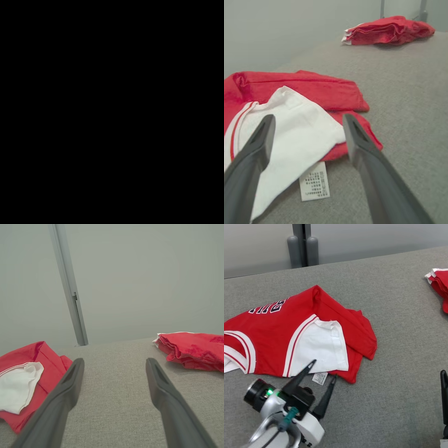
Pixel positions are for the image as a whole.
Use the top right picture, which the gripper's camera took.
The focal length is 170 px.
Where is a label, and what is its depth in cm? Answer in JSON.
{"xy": [314, 183], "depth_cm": 15.0}
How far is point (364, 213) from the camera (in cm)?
13.1
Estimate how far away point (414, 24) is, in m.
0.347
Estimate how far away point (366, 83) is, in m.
0.263
